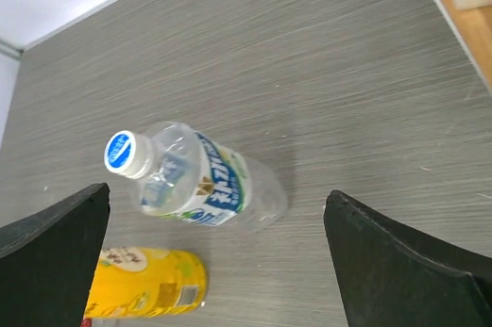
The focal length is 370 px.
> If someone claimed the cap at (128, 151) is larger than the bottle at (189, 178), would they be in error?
yes
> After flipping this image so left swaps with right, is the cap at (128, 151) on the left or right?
right
